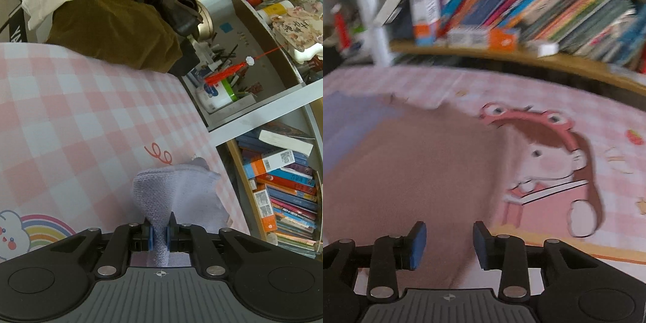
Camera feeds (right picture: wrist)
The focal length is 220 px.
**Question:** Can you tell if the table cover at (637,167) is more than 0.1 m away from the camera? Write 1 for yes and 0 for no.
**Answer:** 1

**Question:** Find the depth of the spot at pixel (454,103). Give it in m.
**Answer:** 0.350 m

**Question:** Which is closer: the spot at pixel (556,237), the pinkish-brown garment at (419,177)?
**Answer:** the spot at pixel (556,237)

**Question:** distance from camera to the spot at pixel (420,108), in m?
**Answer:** 0.333 m

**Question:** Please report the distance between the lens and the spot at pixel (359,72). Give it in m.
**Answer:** 0.469 m

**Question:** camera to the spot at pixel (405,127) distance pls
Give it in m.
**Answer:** 0.290 m

